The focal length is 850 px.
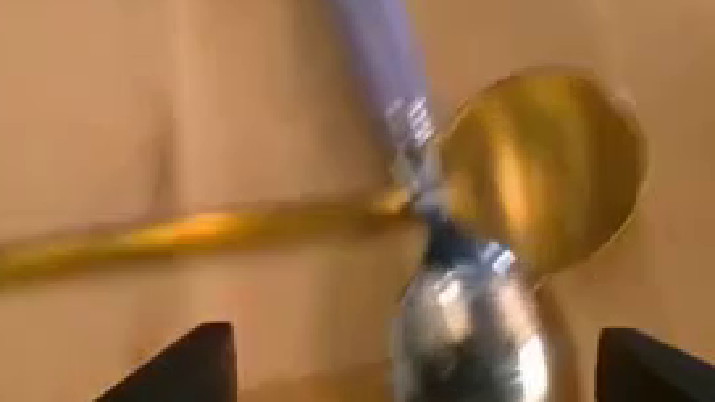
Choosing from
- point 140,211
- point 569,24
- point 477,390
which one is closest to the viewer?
point 477,390

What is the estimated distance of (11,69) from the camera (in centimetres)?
17.3

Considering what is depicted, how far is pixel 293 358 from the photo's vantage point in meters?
0.158

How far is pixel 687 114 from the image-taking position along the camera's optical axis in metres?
0.181

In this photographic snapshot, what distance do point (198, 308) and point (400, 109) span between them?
0.187 ft

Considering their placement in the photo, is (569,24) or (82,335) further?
(569,24)

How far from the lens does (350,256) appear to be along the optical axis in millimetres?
165

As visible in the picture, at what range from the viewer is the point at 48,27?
0.581 feet

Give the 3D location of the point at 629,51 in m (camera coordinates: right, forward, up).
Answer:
(0.059, 0.185, 0.032)

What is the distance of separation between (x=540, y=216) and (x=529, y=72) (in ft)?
0.112

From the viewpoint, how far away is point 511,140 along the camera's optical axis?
17.0 centimetres

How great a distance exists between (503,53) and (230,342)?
4.20 inches

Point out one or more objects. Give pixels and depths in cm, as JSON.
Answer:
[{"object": "blue-handled spoon", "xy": [471, 371], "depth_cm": 14.4}, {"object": "all-gold spoon", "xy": [161, 240], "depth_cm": 16.3}]

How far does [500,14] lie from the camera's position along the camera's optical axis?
18.6 cm

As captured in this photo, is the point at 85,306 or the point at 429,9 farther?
the point at 429,9

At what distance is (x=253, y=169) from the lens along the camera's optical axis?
0.170 metres

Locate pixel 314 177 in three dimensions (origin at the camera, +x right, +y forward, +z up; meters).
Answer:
(-0.009, 0.170, 0.005)

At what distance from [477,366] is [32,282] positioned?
0.083m
